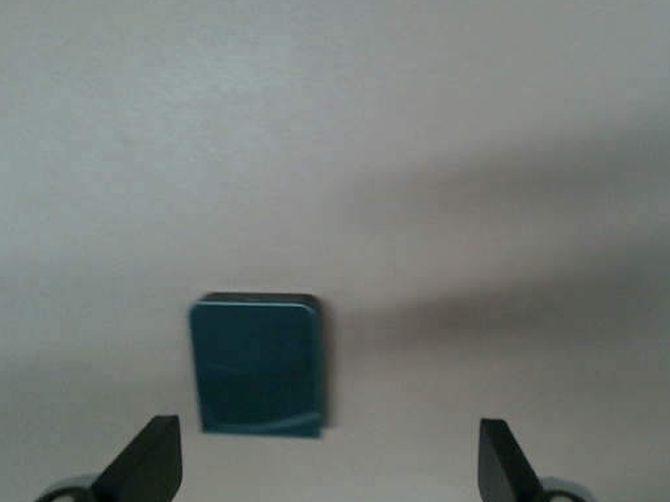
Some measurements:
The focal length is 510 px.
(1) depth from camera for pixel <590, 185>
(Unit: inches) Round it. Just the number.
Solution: 10
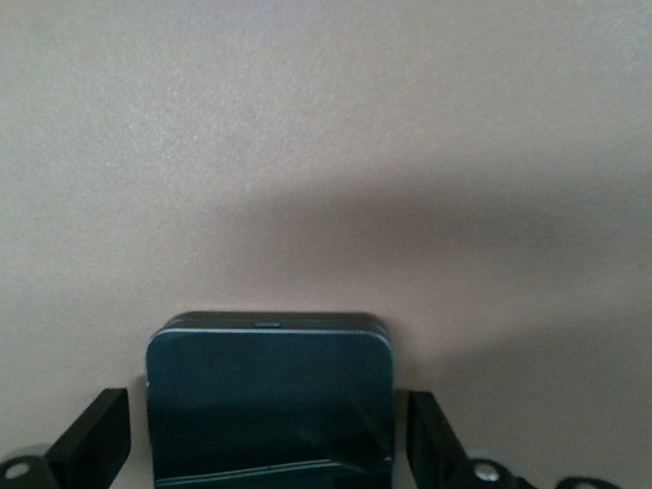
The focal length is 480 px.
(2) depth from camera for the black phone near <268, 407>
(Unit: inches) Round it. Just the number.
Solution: 5
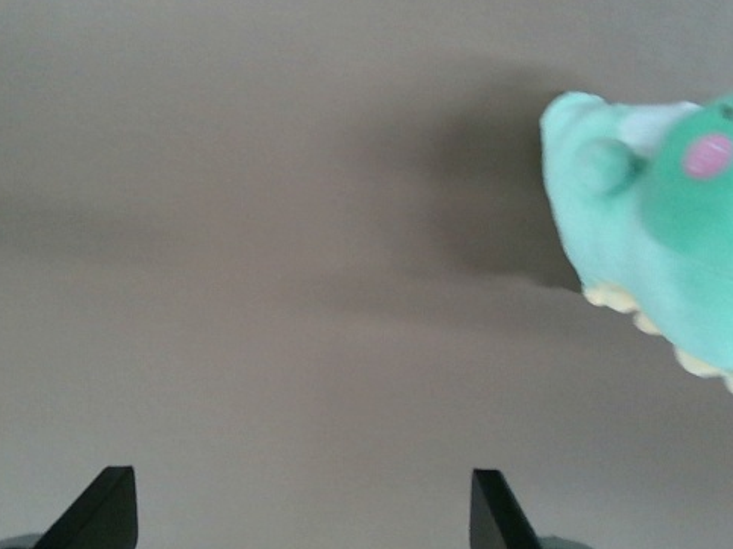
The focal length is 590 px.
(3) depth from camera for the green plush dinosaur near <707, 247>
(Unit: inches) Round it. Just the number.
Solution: 9
